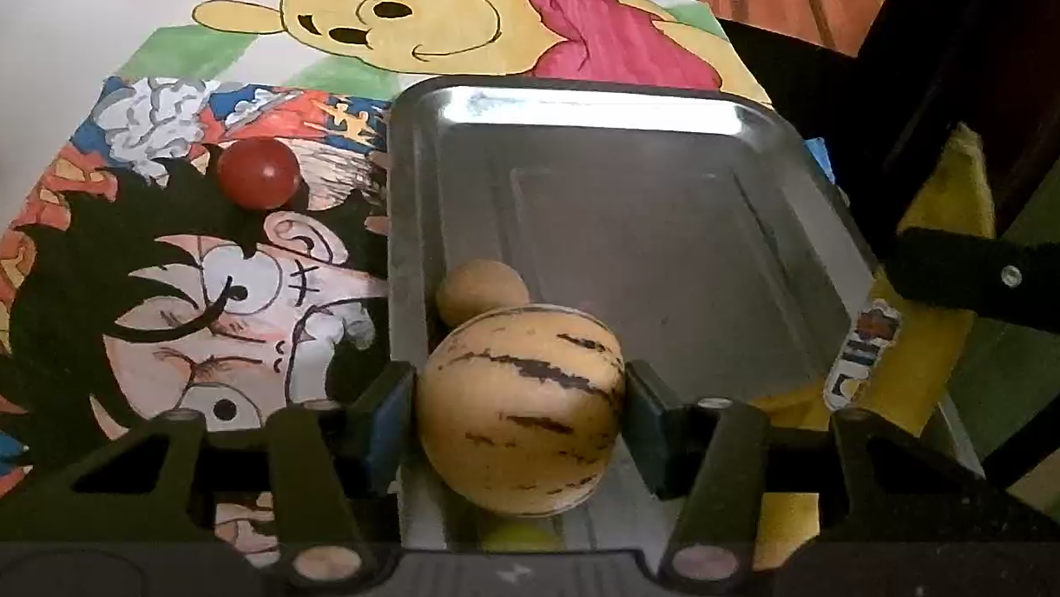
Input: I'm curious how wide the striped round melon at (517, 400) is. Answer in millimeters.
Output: Around 44 mm across.
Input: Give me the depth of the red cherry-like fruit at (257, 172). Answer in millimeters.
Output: Around 222 mm.
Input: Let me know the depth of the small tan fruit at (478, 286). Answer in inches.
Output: 7.8 in, roughly.
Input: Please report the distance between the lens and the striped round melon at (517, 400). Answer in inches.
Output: I'd say 5.0 in.
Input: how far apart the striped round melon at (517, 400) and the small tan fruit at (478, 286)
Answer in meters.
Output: It comes to 0.075 m.
